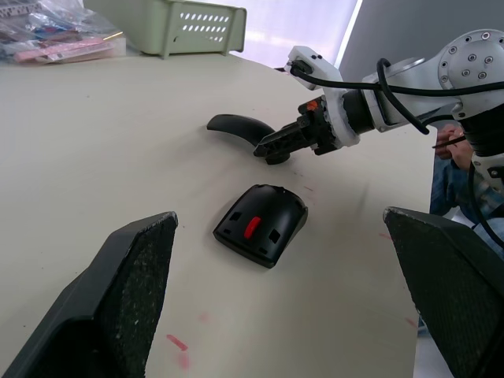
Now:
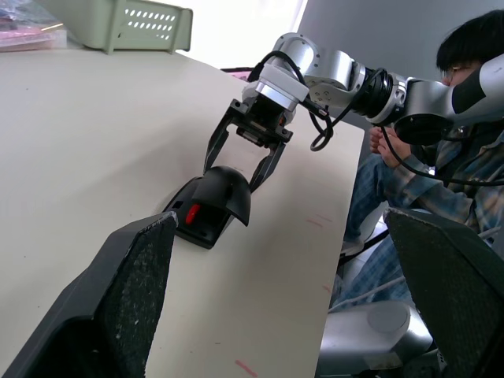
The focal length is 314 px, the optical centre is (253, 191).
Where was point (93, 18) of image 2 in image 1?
[150, 24]
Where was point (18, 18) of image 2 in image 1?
[83, 30]
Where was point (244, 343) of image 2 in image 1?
out of view
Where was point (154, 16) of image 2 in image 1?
[208, 19]
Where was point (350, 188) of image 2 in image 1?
[425, 196]
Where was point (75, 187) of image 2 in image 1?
[128, 196]
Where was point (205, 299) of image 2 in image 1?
[266, 331]
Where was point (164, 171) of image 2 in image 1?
[219, 178]
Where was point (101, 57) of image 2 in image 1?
[157, 62]
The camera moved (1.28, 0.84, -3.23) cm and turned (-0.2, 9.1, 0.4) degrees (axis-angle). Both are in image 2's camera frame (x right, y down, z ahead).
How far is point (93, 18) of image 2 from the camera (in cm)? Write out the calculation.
Match in image 1: (150, 24)
Lens distortion: small
With the camera's turn undone = (150, 24) rotated by (0.2, -9.1, -0.4) degrees = (90, 12)
Disparity in y = 12 - 18 = -6 px, too small to triangulate
Depth by eye: about 59.6 cm
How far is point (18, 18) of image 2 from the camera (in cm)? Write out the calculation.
Match in image 1: (83, 30)
Lens distortion: small
With the camera's turn undone = (83, 30) rotated by (0.2, -9.1, -0.4) degrees = (10, 12)
Disparity in x = 10 - 18 = -8 px, too small to triangulate
Depth by eye: about 53.5 cm
